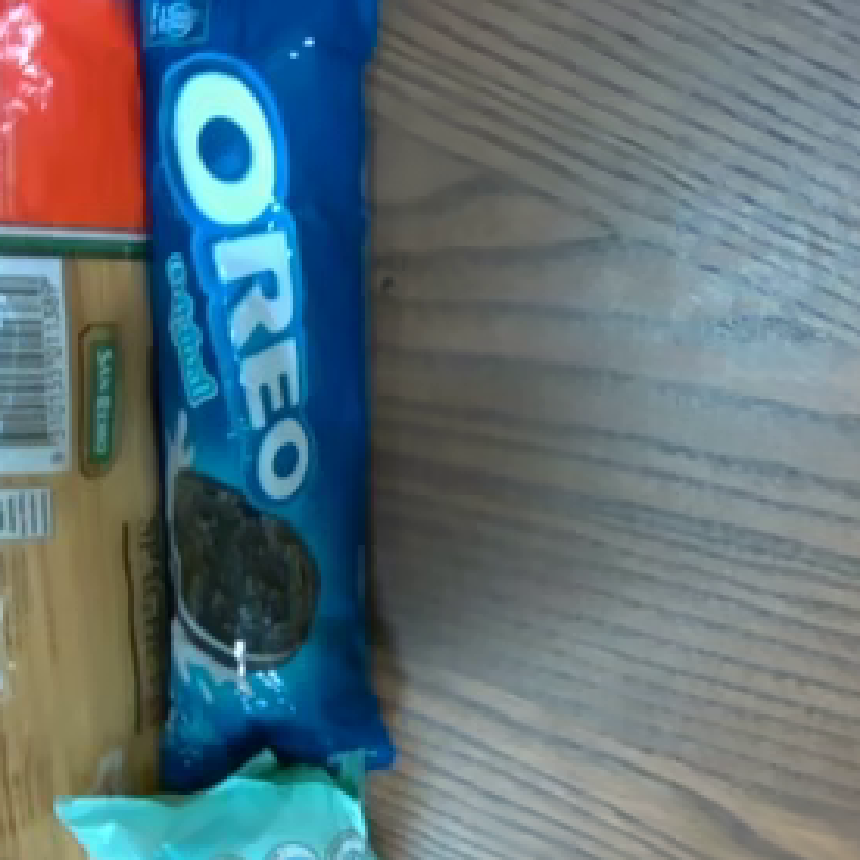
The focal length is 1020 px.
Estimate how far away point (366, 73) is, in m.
0.233
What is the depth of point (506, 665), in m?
0.272
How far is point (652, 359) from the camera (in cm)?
25.0
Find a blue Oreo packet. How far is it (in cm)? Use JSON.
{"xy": [250, 57], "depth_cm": 19.9}
